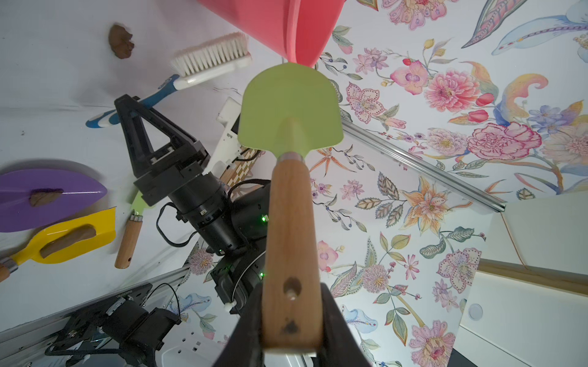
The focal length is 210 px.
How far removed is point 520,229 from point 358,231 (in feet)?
6.753

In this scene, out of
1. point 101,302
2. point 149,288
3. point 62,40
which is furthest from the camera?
point 149,288

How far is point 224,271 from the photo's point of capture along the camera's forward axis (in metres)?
0.257

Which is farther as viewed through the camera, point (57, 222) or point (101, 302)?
point (101, 302)

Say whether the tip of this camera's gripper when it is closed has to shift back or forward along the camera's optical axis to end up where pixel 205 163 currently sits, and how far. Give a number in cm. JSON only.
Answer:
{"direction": "forward", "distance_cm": 14.9}

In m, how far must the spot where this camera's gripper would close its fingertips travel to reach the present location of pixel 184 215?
0.191

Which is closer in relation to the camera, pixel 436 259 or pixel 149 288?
pixel 149 288

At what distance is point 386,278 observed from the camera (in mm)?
758

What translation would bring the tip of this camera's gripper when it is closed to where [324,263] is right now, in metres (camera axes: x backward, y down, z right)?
(-0.673, 0.243, 0.123)

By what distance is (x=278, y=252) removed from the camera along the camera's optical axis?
8.2 cm

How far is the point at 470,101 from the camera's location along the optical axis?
52.8 cm

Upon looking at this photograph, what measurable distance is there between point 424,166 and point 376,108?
31.4 centimetres

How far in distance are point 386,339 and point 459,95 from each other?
754 millimetres

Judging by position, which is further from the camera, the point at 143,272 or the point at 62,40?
the point at 143,272

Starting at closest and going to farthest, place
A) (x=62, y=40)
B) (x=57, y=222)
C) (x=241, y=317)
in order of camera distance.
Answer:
(x=241, y=317), (x=62, y=40), (x=57, y=222)

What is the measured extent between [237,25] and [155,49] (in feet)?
0.371

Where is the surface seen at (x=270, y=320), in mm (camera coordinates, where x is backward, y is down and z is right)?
(-71, 46, -7)

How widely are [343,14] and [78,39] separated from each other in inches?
20.53

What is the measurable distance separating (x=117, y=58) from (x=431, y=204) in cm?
97.3

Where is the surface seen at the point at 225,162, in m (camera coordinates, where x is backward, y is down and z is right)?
(-0.259, -0.019, -0.082)

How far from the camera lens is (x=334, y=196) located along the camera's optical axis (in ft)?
2.694

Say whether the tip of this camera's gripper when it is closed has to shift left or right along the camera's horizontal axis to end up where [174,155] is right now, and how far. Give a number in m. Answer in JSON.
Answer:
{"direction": "left", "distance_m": 0.126}

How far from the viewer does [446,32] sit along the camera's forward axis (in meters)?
0.430

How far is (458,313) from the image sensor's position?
731 millimetres

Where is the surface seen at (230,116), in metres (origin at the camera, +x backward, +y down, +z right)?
(-0.237, -0.068, -0.070)

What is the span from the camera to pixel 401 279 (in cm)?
75.6

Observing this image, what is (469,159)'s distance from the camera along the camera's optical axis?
2.273ft
